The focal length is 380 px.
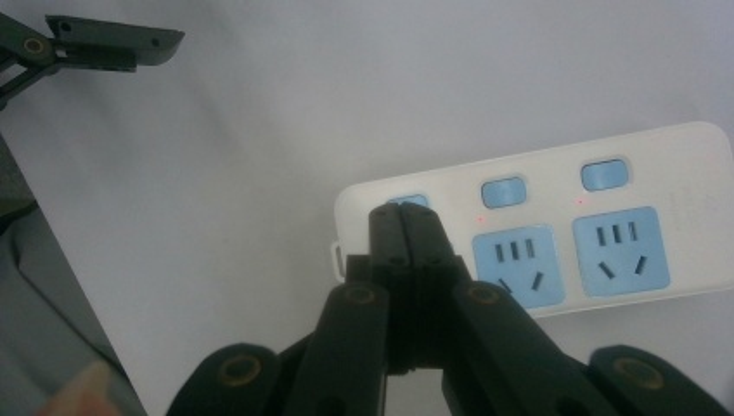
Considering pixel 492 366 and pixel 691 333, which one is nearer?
pixel 492 366

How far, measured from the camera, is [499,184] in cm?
16.0

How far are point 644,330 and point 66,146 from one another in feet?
1.052

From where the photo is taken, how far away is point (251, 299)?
201 millimetres

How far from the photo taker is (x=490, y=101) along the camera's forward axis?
0.621 feet

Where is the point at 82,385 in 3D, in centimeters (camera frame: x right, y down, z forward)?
(-19.1, 12.0, 25.2)

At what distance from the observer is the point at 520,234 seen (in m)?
0.159

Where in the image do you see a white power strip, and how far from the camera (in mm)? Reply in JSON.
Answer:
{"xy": [554, 241], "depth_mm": 157}

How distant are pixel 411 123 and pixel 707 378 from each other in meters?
0.187

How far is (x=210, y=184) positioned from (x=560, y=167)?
172 millimetres

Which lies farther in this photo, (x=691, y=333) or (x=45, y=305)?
(x=45, y=305)

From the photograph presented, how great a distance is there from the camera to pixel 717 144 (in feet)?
0.500

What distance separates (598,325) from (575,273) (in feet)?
0.159

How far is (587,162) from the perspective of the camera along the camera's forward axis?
0.515ft

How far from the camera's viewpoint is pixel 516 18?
18.7 centimetres

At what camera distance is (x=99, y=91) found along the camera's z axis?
0.687 feet

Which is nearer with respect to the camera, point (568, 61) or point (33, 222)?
point (568, 61)

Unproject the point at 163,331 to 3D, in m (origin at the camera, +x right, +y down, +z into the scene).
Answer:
(-0.112, 0.068, 0.206)
